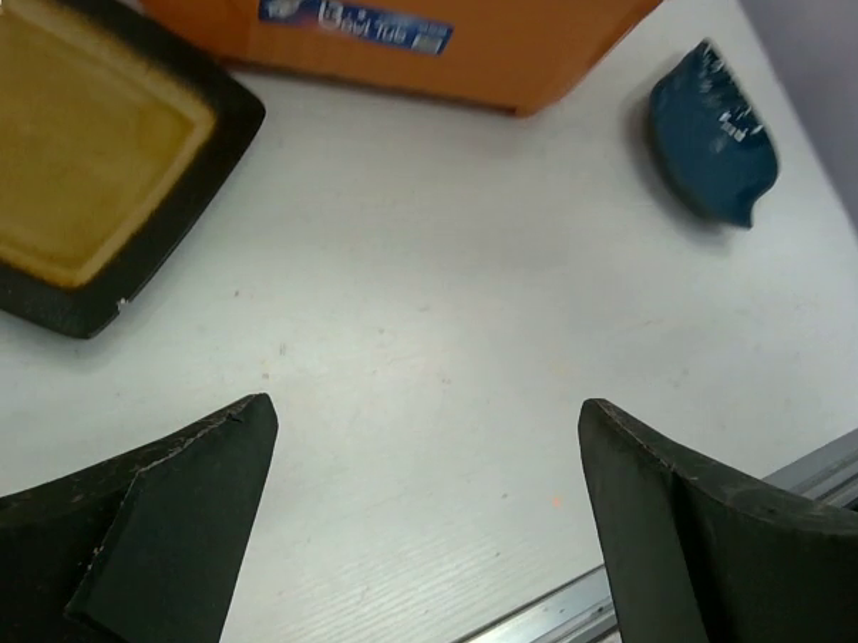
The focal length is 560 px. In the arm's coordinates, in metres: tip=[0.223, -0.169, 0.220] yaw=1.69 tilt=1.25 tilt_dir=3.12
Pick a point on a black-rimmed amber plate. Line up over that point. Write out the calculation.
Black-rimmed amber plate: pixel (124, 127)
Spot straight below the gripper: (298, 481)
Offset right in the image ≈ -0.126 m
Offset up in the image ≈ 0.205 m
Image right, in the arm's axes = (cos(yaw), sin(yaw)) = (cos(1.69), sin(1.69)) = (-0.119, 0.993)
Image up, in the arm's axes = (-sin(yaw), cos(yaw)) = (-0.993, -0.119)
Move = offset right × image right + offset up × image up = -0.126 × (-0.119, 0.993) + 0.205 × (-0.993, -0.119) = (-0.189, -0.150) m
New position = tip + move = (0.223, -0.169) + (-0.189, -0.150) = (0.034, -0.319) m
Length of the move = √((-0.189)² + (-0.150)²) = 0.241 m
Already lined up (within 0.02 m)? 0.241 ≥ 0.02, so no
